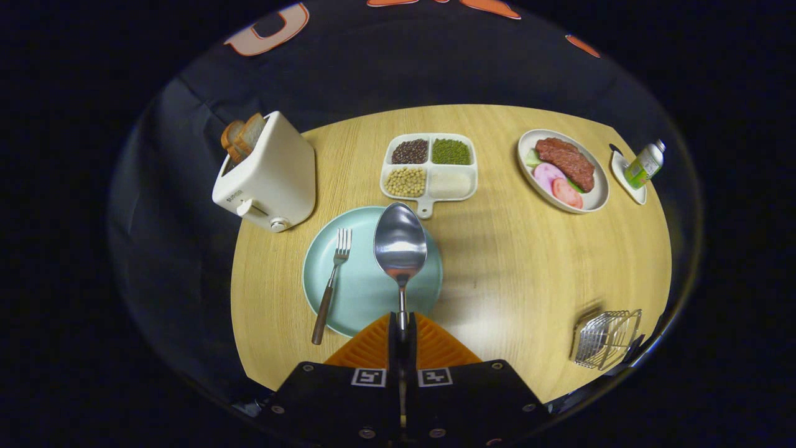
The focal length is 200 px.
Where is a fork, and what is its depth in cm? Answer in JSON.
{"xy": [344, 232], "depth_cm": 30.6}
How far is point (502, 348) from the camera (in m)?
0.218
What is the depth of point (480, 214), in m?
0.295
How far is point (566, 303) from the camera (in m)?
0.216
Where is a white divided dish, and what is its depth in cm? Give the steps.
Location: (451, 179)
Endpoints: (380, 175), (477, 175)
Apparent span = 477 − 380 = 97 px
Actual span ≈ 16.3 cm
Depth = focal length × actual span / apparent span = 200 × 16.3 / 97 = 33.6 cm
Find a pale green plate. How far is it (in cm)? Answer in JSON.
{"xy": [365, 290], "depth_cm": 27.6}
